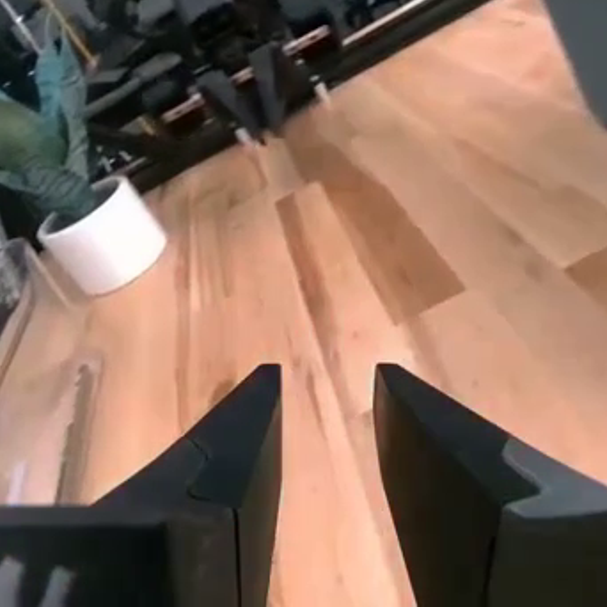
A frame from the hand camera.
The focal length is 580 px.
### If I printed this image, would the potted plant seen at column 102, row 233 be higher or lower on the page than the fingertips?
higher

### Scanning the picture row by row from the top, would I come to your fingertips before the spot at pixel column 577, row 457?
yes

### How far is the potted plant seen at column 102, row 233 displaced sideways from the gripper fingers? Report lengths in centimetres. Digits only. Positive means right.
-17

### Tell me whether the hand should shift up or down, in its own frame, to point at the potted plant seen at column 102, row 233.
down

